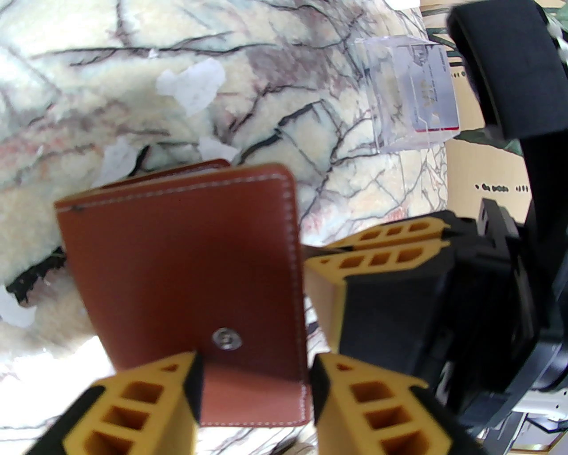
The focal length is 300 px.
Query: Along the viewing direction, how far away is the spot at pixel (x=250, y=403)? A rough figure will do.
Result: 9 centimetres.
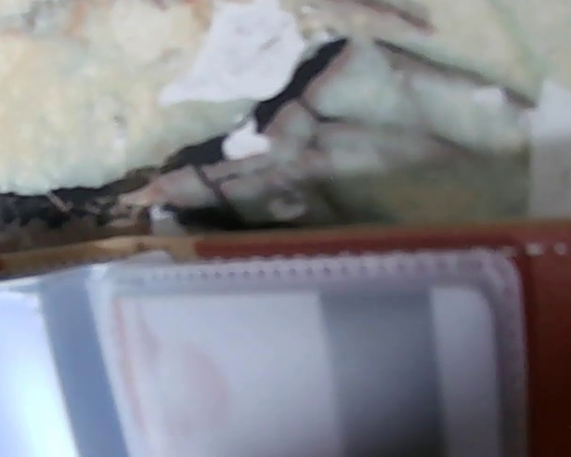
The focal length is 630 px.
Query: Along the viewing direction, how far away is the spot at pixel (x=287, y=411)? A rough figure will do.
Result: 7 centimetres.
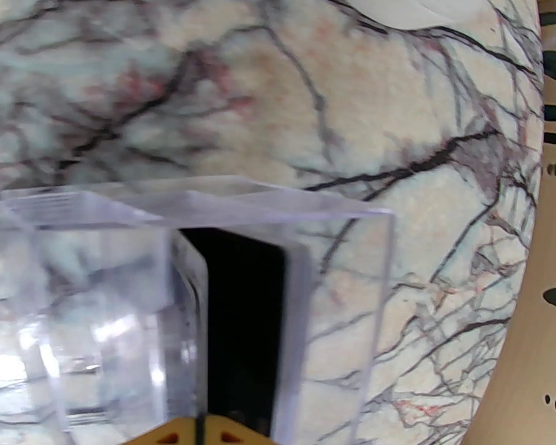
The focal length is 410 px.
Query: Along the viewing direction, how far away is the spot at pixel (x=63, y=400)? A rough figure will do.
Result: 15 centimetres.
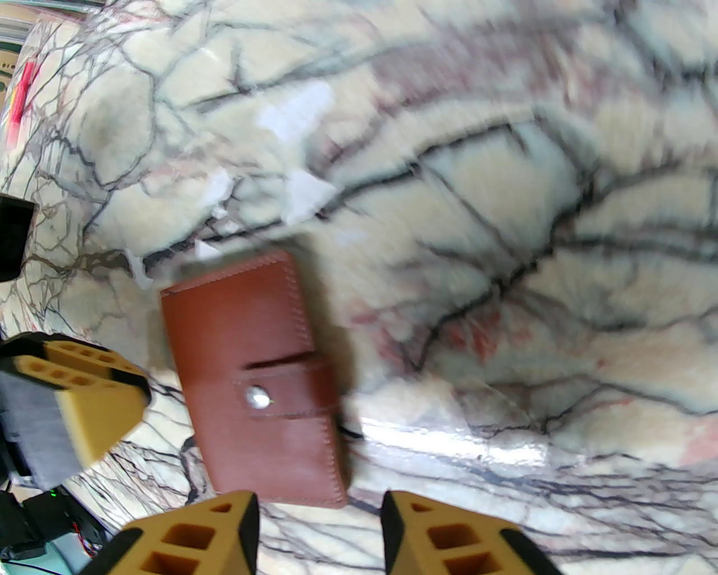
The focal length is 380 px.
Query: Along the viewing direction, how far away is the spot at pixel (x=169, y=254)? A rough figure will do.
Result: 18 centimetres.
